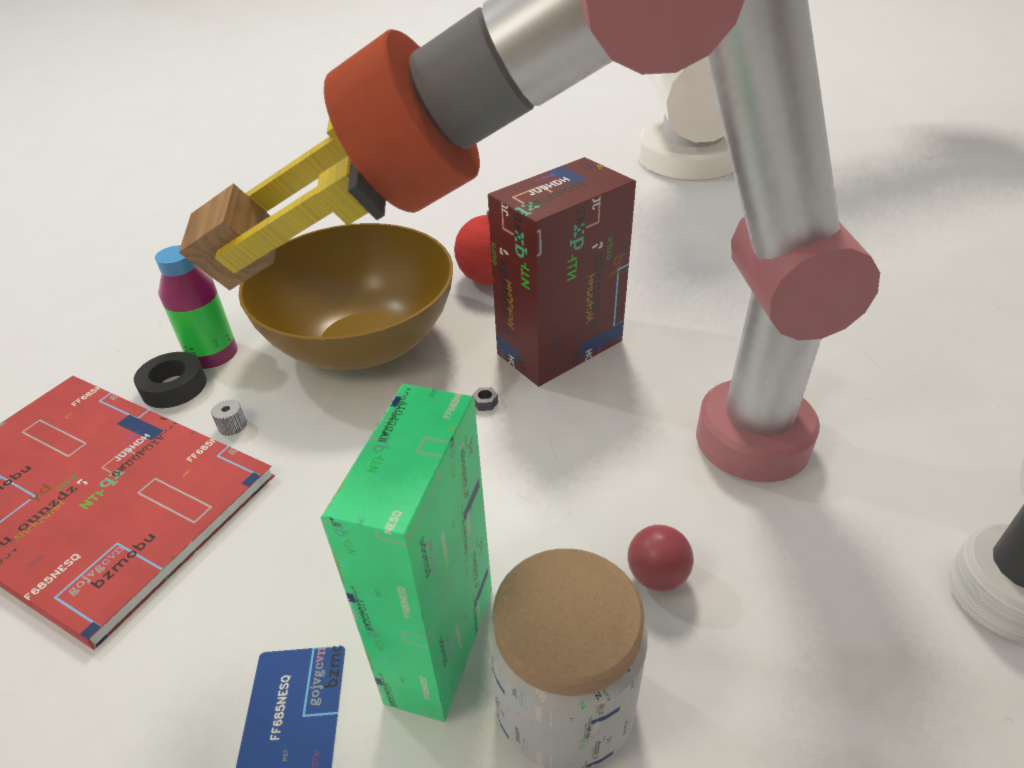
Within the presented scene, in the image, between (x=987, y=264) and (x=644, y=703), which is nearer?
(x=644, y=703)

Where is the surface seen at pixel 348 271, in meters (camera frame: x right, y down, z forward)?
(-0.168, -0.115, 0.727)

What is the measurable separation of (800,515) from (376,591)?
1.080ft

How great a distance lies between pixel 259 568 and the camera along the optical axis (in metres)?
0.496

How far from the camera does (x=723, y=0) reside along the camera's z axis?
0.950 ft

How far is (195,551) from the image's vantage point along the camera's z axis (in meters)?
0.507

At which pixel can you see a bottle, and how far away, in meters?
(194, 309), 0.624 meters

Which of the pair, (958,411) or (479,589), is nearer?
(479,589)

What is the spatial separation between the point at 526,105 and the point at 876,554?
0.381 meters

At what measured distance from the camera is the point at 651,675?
429 mm

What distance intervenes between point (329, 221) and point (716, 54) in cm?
61.4

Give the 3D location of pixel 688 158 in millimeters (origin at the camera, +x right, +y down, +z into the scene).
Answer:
(225, -288, 904)

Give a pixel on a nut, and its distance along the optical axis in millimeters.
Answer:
(486, 395), 619 millimeters

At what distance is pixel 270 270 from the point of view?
0.680 m

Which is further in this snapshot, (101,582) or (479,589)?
(101,582)

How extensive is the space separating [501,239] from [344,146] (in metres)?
0.250

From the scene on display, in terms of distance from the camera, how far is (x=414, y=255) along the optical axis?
2.328 ft

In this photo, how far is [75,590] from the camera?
1.553 feet

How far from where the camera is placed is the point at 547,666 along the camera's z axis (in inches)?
13.02
